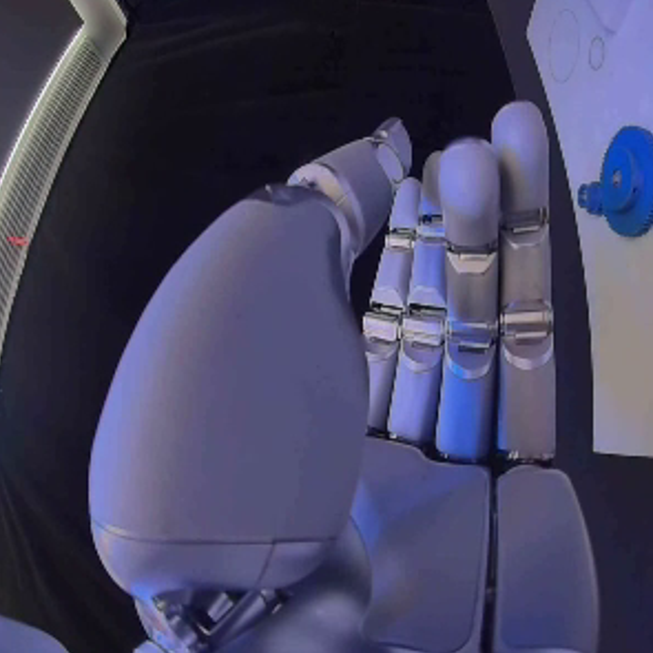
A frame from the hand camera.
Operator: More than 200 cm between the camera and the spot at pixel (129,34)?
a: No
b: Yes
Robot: a: No
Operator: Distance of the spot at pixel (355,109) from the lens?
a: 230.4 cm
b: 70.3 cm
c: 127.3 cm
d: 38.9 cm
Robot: b: 70.3 cm
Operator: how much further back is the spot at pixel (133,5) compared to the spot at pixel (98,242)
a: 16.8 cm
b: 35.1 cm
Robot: a: 16.8 cm
